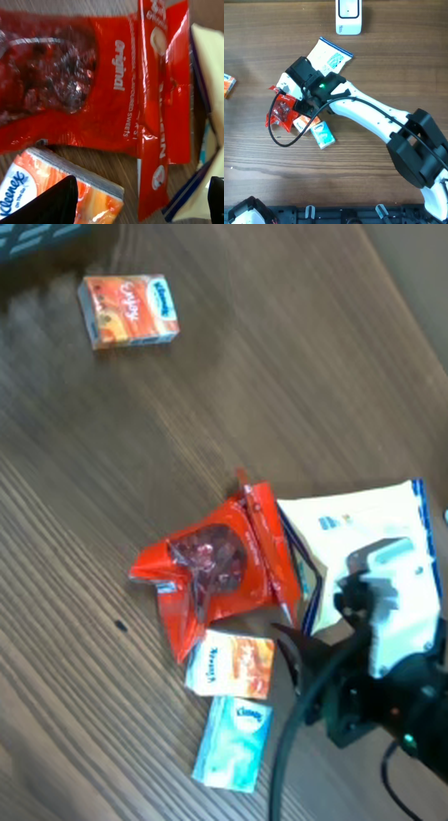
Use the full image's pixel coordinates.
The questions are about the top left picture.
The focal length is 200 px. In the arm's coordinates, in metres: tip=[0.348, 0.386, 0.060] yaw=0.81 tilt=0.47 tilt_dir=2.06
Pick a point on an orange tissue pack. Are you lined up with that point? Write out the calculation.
Orange tissue pack: pixel (27, 186)
Where the gripper would land: (136, 172)
Offset right in the image ≈ -0.066 m
Offset up in the image ≈ -0.010 m
Image right, in the arm's axes = (cos(yaw), sin(yaw)) = (cos(0.81), sin(0.81)) = (0.689, 0.724)
Image up, in the arm's axes = (-sin(yaw), cos(yaw)) = (-0.724, 0.689)
Move = offset right * image right + offset up * image up = -0.066 * (0.689, 0.724) + (-0.010) * (-0.724, 0.689) = (-0.038, -0.055) m
Target = tip + move = (0.348, 0.386) + (-0.038, -0.055) = (0.310, 0.331) m
Distance to move = sqrt((-0.038)^2 + (-0.055)^2) = 0.067 m
Lined up (within 0.02 m)? 0.067 >= 0.02, so no
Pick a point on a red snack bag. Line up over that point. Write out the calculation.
Red snack bag: pixel (39, 106)
Where the gripper would land: (136, 172)
Offset right in the image ≈ -0.057 m
Offset up in the image ≈ 0.038 m
Image right, in the arm's axes = (cos(yaw), sin(yaw)) = (cos(0.81), sin(0.81)) = (0.689, 0.724)
Image up, in the arm's axes = (-sin(yaw), cos(yaw)) = (-0.724, 0.689)
Move = offset right * image right + offset up * image up = -0.057 * (0.689, 0.724) + 0.038 * (-0.724, 0.689) = (-0.067, -0.015) m
Target = tip + move = (0.348, 0.386) + (-0.067, -0.015) = (0.281, 0.371) m
Distance to move = sqrt((-0.067)^2 + (-0.015)^2) = 0.069 m
Lined up before moving (within 0.02 m)? 0.069 >= 0.02, so no
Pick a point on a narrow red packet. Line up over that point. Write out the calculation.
Narrow red packet: pixel (151, 94)
Where the gripper would land: (136, 172)
Offset right in the image ≈ 0.008 m
Offset up in the image ≈ 0.045 m
Image right, in the arm's axes = (cos(yaw), sin(yaw)) = (cos(0.81), sin(0.81)) = (0.689, 0.724)
Image up, in the arm's axes = (-sin(yaw), cos(yaw)) = (-0.724, 0.689)
Move = offset right * image right + offset up * image up = 0.008 * (0.689, 0.724) + 0.045 * (-0.724, 0.689) = (-0.027, 0.037) m
Target = tip + move = (0.348, 0.386) + (-0.027, 0.037) = (0.321, 0.423) m
Distance to move = sqrt((-0.027)^2 + 0.037^2) = 0.046 m
Lined up before moving (within 0.02 m)? 0.046 >= 0.02, so no
